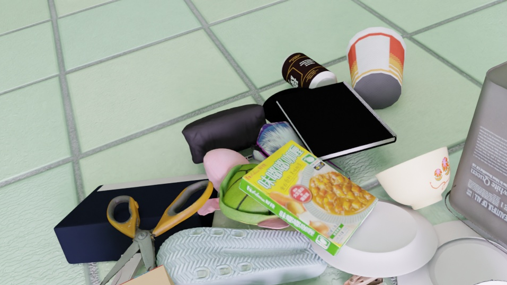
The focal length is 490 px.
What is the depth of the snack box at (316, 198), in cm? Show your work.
Edges: (261, 161), (357, 229)
Actual size ≈ 17.0 cm
Size in pixels = √((357 − 261)² + (229 − 161)²) = 118 px
Depth = focal length × actual size / size in pixels = 490 × 17.0 / 118 = 70.6 cm
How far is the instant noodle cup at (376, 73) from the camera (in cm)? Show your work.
Edges: (376, 26), (376, 109)
Actual size ≈ 16.6 cm
Size in pixels = 109 − 26 = 83 px
Depth = focal length × actual size / size in pixels = 490 × 16.6 / 83 = 98.0 cm
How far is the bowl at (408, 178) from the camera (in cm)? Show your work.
Edges: (378, 182), (448, 154)
Actual size ≈ 11.8 cm
Size in pixels = √((448 − 378)² + (182 − 154)²) = 75 px
Depth = focal length × actual size / size in pixels = 490 × 11.8 / 75 = 77.1 cm
